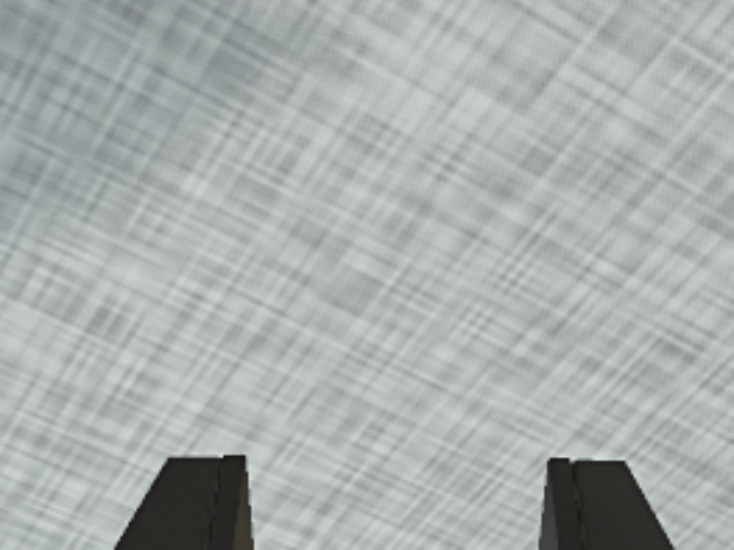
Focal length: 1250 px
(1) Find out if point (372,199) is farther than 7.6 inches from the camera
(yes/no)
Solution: yes
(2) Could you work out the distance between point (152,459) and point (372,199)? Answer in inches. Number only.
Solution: 5.6
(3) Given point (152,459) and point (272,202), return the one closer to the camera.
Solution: point (272,202)
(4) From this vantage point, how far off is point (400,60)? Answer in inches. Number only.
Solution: 14.7
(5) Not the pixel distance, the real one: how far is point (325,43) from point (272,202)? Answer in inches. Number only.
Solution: 2.4
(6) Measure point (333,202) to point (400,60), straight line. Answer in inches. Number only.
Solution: 2.2
